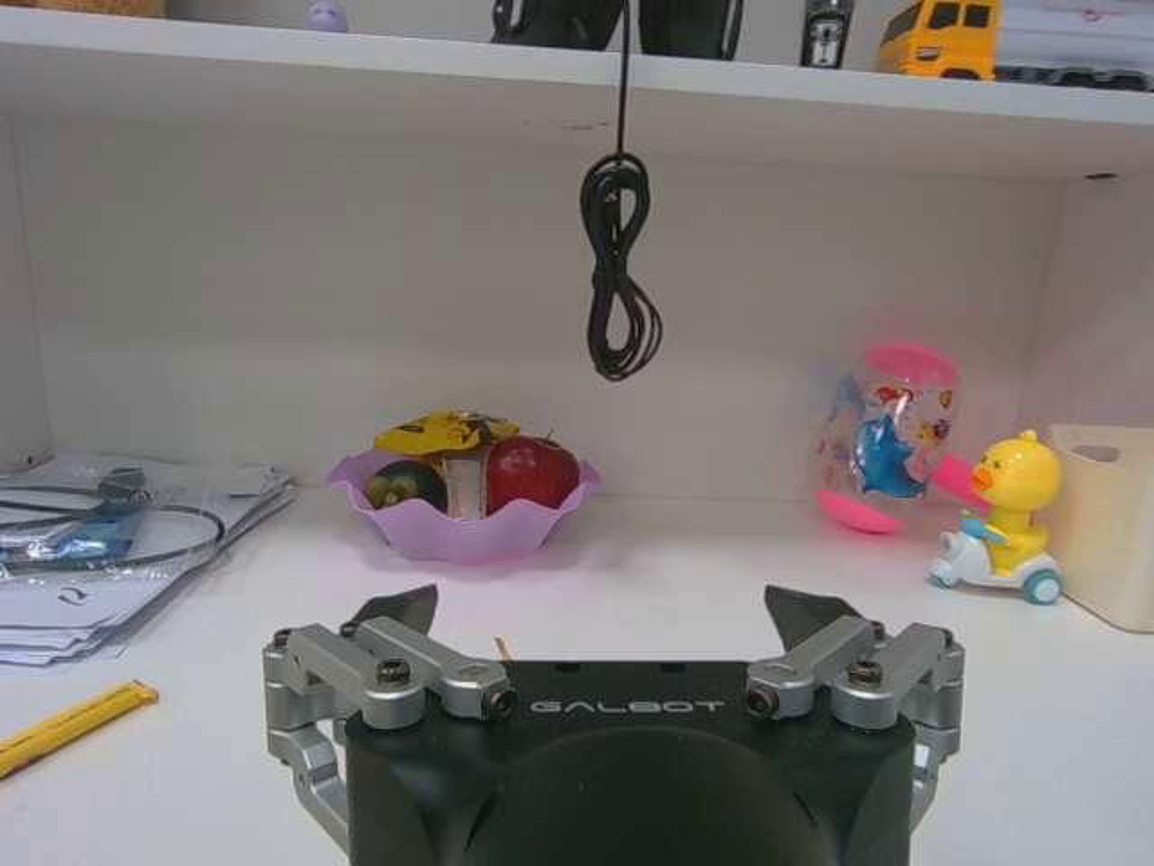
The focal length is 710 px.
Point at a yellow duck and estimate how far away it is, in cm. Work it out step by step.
Pixel: (1019, 469)
Edge pixels: (1008, 438), (1034, 556)
Size in pixels = √((1034 − 1008)² + (556 − 438)²) = 121 px
Real size ≈ 8.8 cm
Distance = focal length × real size / size in pixels = 710 × 8.8 / 121 = 51.6 cm
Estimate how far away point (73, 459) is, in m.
0.657
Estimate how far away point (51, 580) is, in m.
0.445
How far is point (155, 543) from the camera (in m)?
0.497
